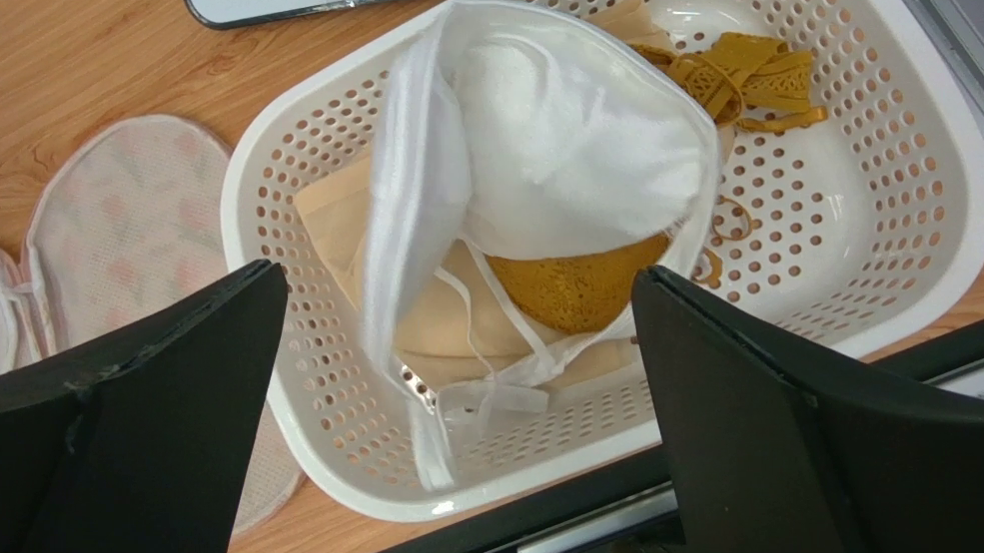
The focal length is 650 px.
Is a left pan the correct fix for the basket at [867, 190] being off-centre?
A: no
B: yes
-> A
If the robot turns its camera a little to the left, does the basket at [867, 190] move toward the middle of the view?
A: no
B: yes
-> A
